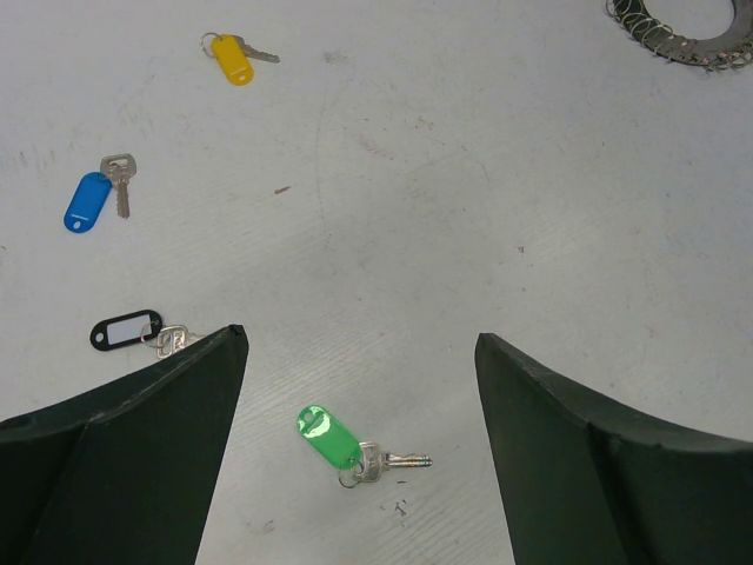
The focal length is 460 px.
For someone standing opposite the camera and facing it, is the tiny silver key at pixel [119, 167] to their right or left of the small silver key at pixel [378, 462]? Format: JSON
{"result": "right"}
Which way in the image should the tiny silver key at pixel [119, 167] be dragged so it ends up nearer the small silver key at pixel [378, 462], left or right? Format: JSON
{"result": "right"}
